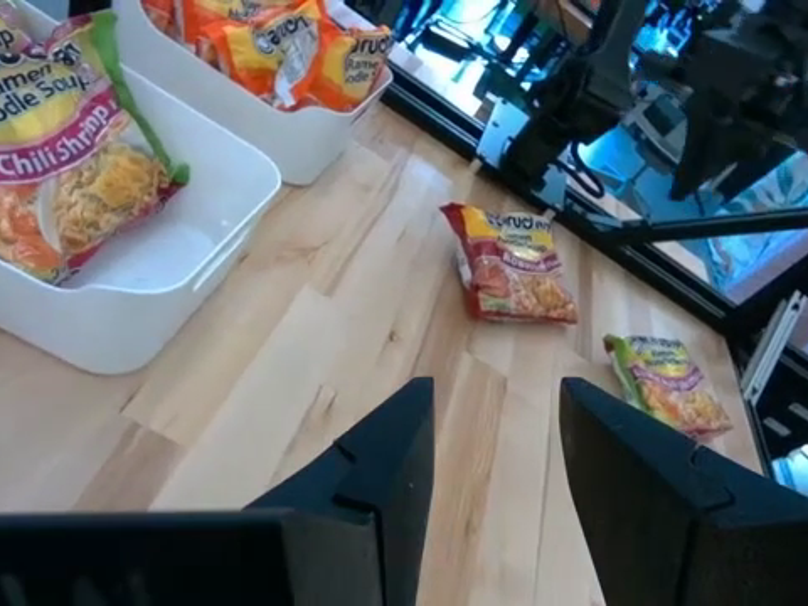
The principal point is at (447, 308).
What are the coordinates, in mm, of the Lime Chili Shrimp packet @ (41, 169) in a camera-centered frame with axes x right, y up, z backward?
(-198, 68, -262)
